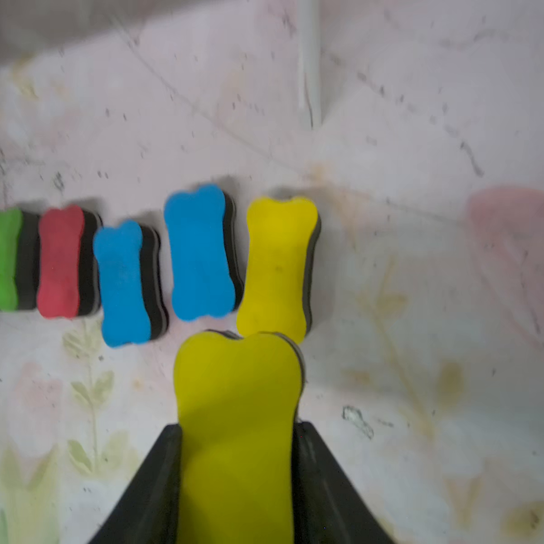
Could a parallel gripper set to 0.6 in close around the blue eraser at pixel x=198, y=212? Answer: no
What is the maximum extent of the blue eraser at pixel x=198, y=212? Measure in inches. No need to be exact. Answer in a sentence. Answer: It's about 3 in long.
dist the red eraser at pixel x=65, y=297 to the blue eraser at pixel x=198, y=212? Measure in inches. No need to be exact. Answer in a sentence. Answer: I'd say 4 in.
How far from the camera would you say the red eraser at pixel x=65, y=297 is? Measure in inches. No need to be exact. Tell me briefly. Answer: Maybe 8 in.
